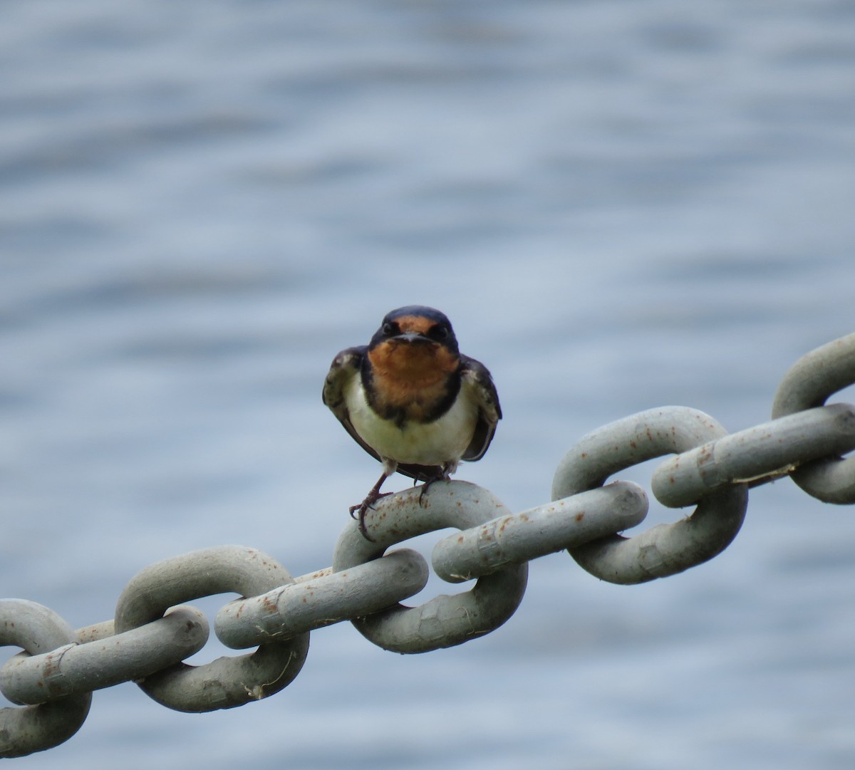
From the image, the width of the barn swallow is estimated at fifty-eight millimetres.
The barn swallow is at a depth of six hundred ninety-five millimetres.
